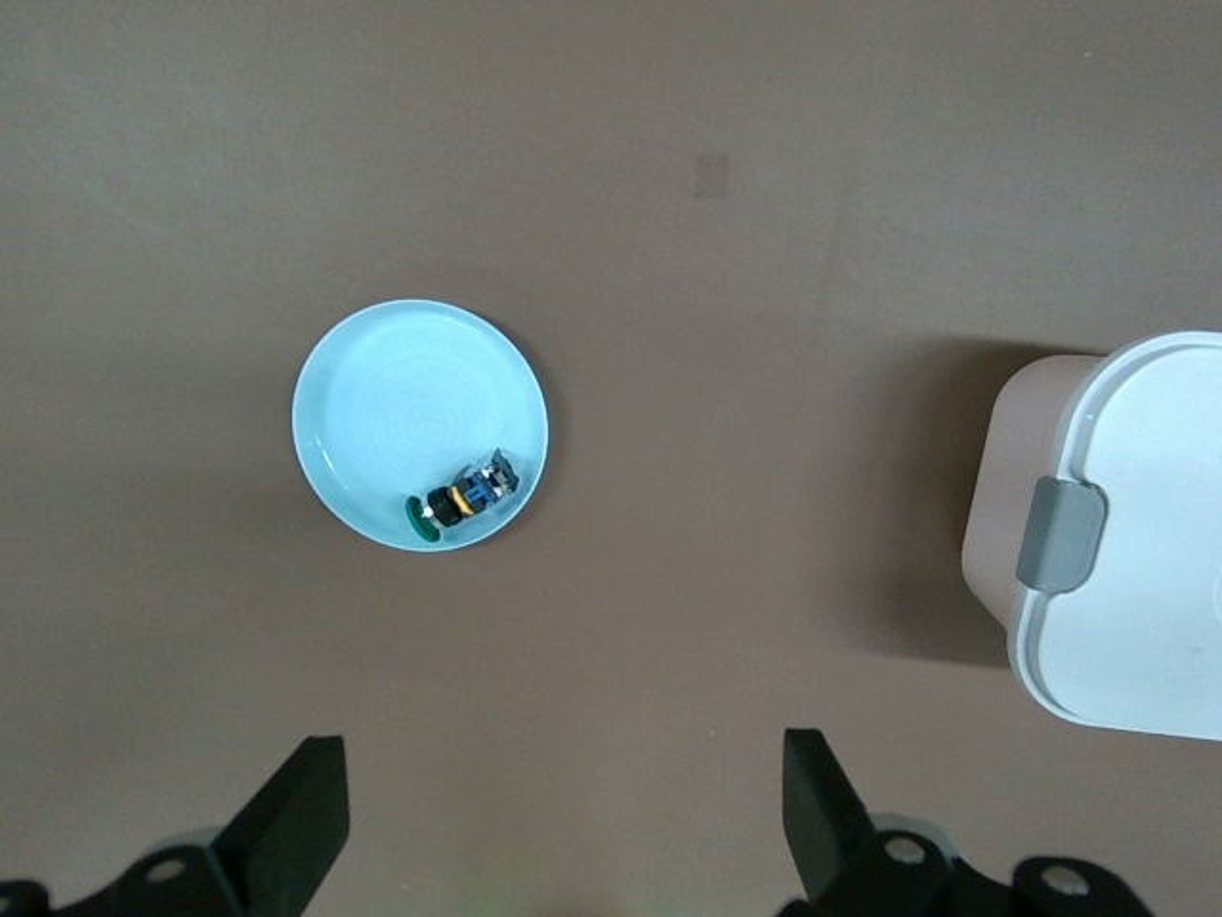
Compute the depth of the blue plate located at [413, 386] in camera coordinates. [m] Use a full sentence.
Relative to the camera, the blue plate located at [413, 386] sits at a depth of 0.540 meters.

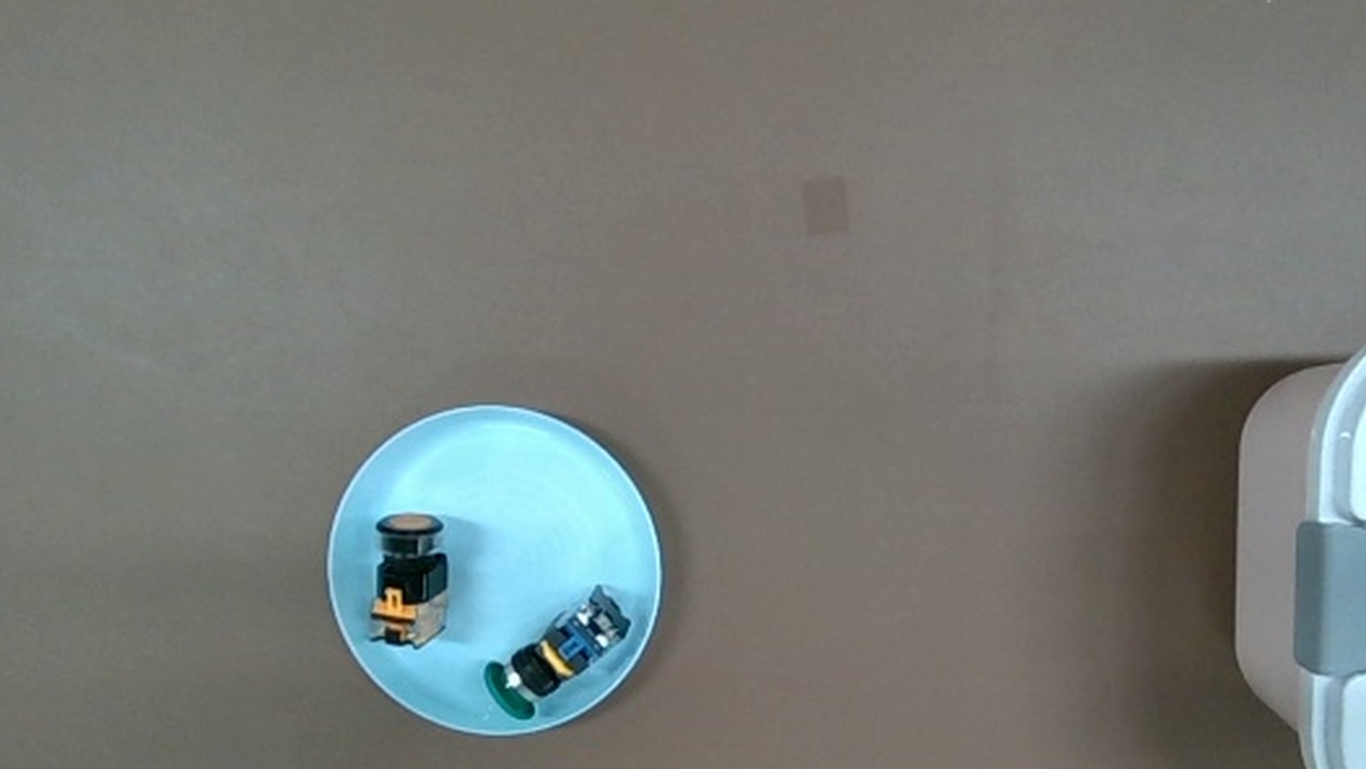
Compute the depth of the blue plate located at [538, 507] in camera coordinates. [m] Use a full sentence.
Relative to the camera, the blue plate located at [538, 507] sits at a depth of 0.566 meters.

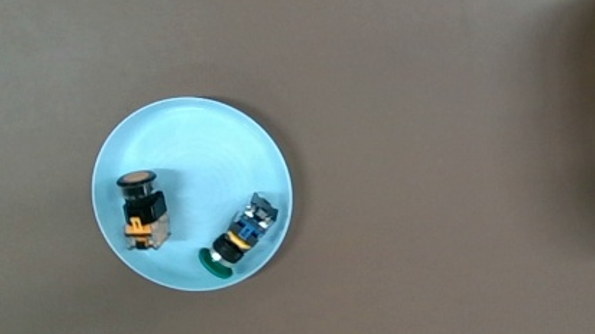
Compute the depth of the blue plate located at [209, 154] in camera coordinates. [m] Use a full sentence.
Relative to the camera, the blue plate located at [209, 154] sits at a depth of 0.522 meters.

